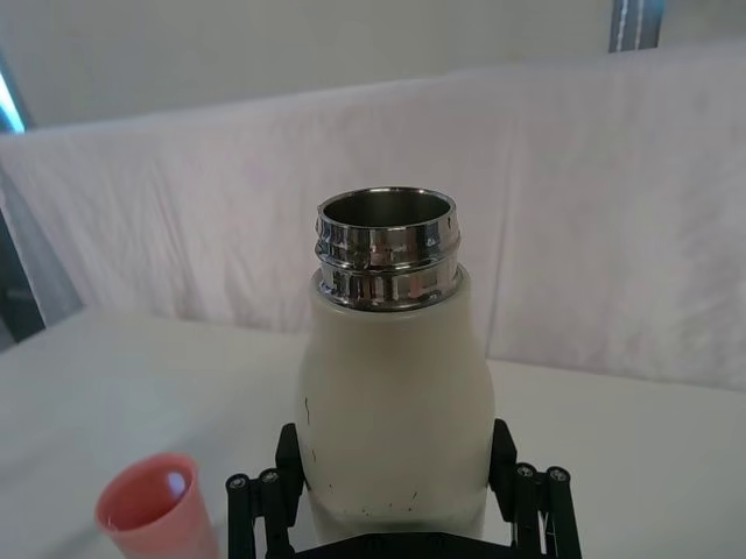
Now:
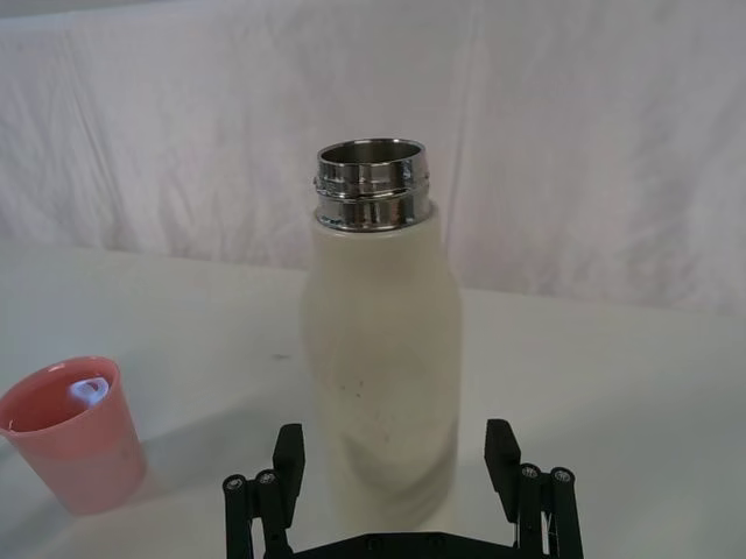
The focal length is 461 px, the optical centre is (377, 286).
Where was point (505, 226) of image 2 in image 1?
[549, 300]
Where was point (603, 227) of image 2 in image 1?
[649, 303]
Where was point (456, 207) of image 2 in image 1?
[500, 283]
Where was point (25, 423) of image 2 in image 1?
[119, 517]
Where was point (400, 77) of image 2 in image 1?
[442, 166]
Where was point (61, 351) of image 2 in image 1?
[142, 425]
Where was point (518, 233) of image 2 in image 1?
[562, 307]
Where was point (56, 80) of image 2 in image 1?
[138, 171]
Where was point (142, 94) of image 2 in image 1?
[210, 182]
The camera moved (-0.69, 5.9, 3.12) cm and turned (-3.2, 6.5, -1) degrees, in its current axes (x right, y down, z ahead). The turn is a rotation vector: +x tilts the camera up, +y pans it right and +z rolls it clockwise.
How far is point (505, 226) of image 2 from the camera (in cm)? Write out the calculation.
Match in image 1: (549, 300)
Lens distortion: small
Without the rotation = (549, 300) rotated by (3.2, -6.5, 1) degrees = (492, 277)
Shift in y = 277 - 226 = 51 px
Pixels from centre = 277 - 286 = -9 px
Depth = (focal length * move down - pixels from centre * move ahead) / shift = (461 * 5.9 - (-9) * 3.12) / 51 = (2719.9 - (-28.08)) / 51 = 2747.98 / 51 = 53.9 cm
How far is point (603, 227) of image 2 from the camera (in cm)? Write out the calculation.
Match in image 1: (649, 303)
Lens distortion: small
Without the rotation = (649, 303) rotated by (3.2, -6.5, 1) degrees = (582, 281)
Shift in y = 281 - 227 = 54 px
Pixels from centre = 281 - 286 = -5 px
Depth = (focal length * move down - pixels from centre * move ahead) / shift = (461 * 5.9 - (-5) * 3.12) / 54 = (2719.9 - (-15.6)) / 54 = 2735.5 / 54 = 50.7 cm
